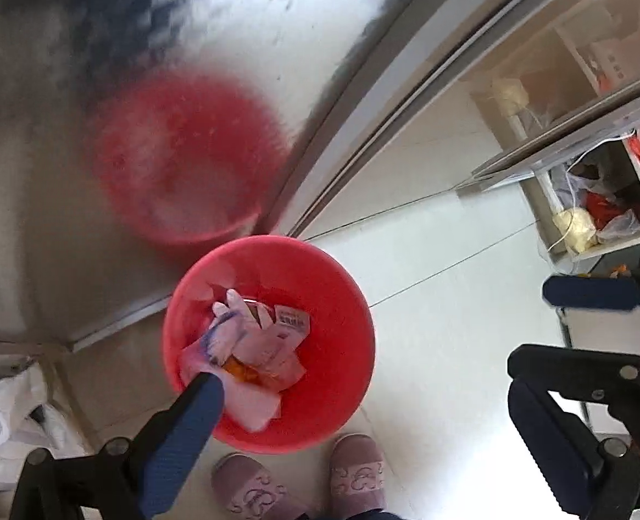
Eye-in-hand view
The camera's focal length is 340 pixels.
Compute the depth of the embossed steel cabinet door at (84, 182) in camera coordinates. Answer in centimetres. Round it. 12
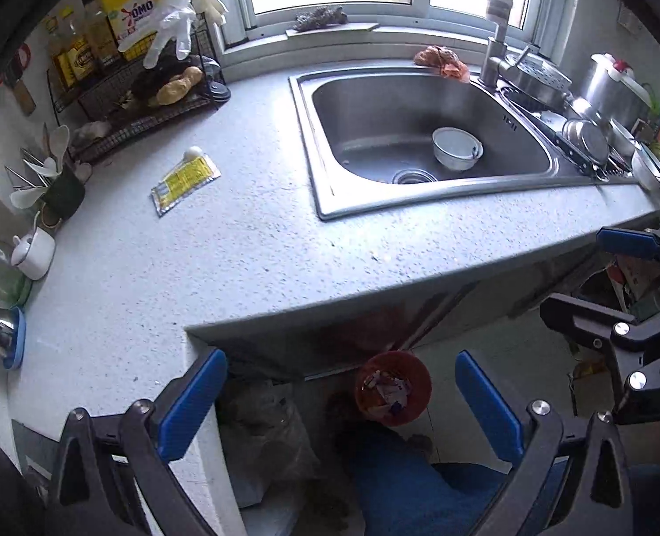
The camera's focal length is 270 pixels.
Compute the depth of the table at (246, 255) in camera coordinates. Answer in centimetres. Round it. 26
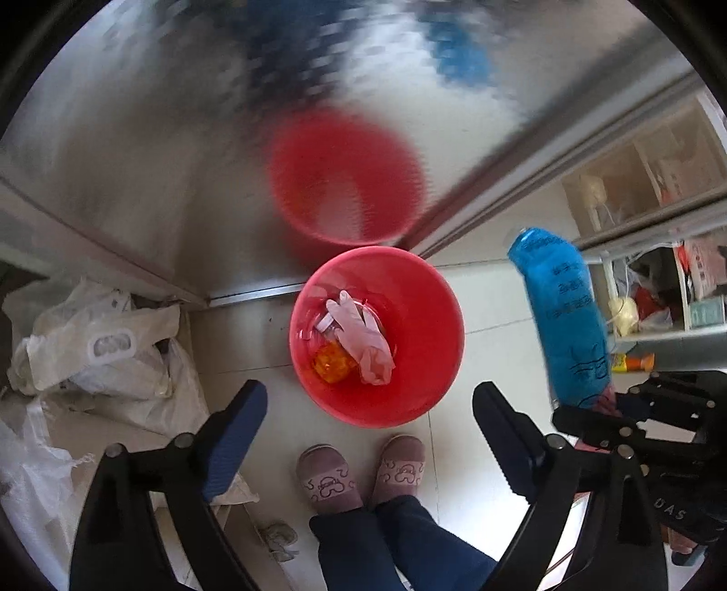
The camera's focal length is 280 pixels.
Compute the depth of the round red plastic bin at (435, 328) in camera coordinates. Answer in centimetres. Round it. 38
